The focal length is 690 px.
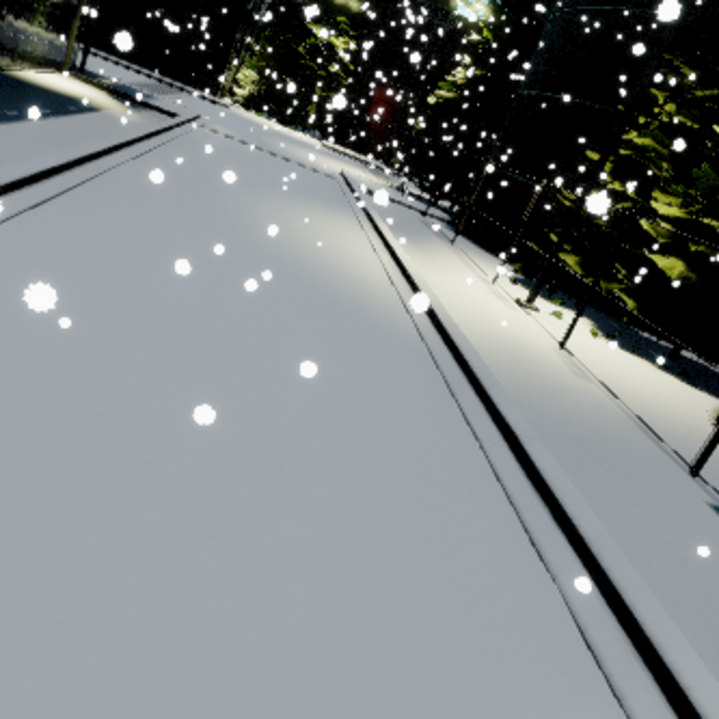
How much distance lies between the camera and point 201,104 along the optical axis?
43105 millimetres

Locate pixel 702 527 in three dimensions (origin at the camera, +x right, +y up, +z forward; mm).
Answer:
(4137, -2045, 8726)

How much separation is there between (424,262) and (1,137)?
472 inches

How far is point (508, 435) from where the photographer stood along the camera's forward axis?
28.7 feet

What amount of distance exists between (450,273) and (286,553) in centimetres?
1616

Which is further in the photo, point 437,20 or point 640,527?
point 437,20

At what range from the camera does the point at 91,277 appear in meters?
8.40

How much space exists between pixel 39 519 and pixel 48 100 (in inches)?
744

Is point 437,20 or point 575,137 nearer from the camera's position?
point 575,137

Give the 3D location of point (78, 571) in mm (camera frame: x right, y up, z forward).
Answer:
(-1670, -1254, 3981)

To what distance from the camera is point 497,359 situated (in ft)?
43.2

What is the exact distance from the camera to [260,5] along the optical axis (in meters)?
65.3

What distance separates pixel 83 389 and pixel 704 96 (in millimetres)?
20236

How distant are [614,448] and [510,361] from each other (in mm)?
2933

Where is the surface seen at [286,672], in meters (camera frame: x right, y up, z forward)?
(-0.43, -1.80, 3.96)

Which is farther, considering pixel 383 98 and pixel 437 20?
pixel 383 98

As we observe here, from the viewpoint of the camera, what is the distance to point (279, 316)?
10010 mm

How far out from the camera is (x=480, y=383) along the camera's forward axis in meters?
10.1

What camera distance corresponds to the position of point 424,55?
54532mm

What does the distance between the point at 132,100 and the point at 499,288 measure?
1828cm

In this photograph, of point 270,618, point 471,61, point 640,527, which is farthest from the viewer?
point 471,61

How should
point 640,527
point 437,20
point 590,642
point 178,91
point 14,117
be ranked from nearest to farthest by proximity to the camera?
1. point 590,642
2. point 640,527
3. point 14,117
4. point 178,91
5. point 437,20

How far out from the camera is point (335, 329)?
1050 cm
